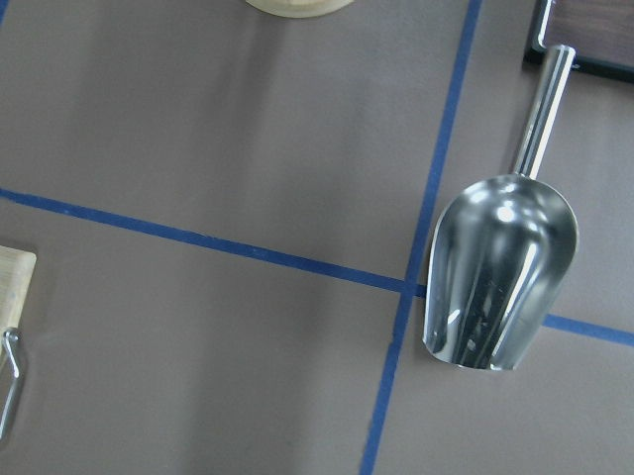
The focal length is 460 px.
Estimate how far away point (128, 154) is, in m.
0.39
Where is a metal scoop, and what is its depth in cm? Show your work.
Pixel: (501, 273)
Edges: (468, 188), (578, 235)
Size in the image = sqrt((578 - 468)^2 + (235 - 188)^2) = 120 px
Physical size: about 8.1 cm
Distance = focal length * physical size / size in the image = 460 * 8.1 / 120 = 31.1 cm
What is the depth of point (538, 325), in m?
0.33
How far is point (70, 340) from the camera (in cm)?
37.3
